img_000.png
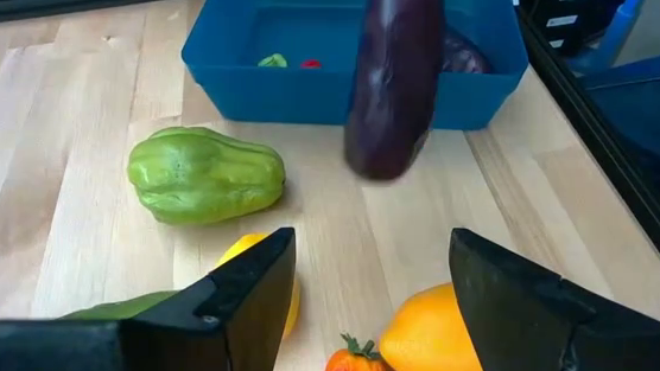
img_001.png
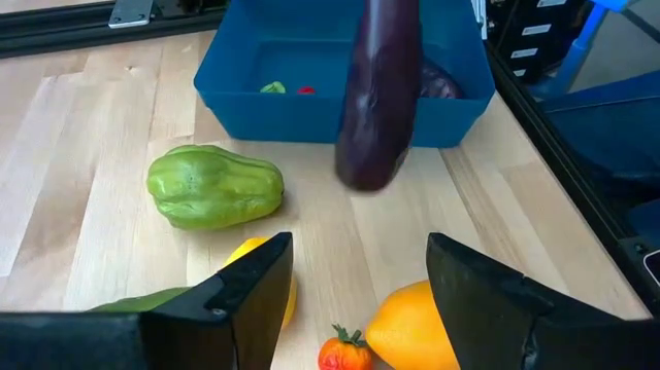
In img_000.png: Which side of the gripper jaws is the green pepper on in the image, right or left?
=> left
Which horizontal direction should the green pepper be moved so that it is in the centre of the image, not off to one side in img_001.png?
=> right
